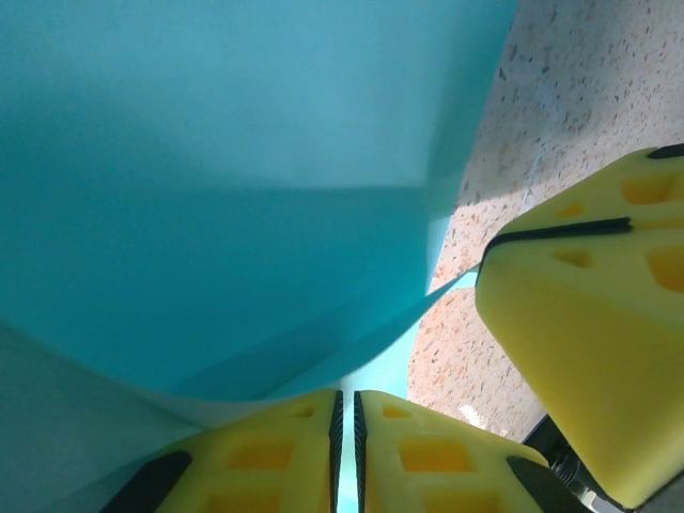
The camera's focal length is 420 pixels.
Give me the depth of the sheet near x=236, y=204. Answer in a sentence.
The sheet near x=236, y=204 lies at roughly 0.057 meters from the camera.
distance camera the spot at pixel x=32, y=156
Answer in a sentence.
Relative to the camera, the spot at pixel x=32, y=156 sits at a depth of 0.039 meters.
The spot at pixel x=265, y=387 or the spot at pixel x=655, y=138: which one is nearer the camera? Answer in a sentence.
In the comparison between the spot at pixel x=265, y=387 and the spot at pixel x=655, y=138, the closer to the camera is the spot at pixel x=265, y=387.
What is the depth value of the spot at pixel x=651, y=180? Answer in a sentence.
From the viewpoint of this photo, the spot at pixel x=651, y=180 is 0.074 meters away.
Which one is closer to the lens, the spot at pixel x=529, y=181 or the spot at pixel x=655, y=281, in this image? Answer in a sentence.
Between the spot at pixel x=529, y=181 and the spot at pixel x=655, y=281, the lens is nearest to the spot at pixel x=655, y=281.
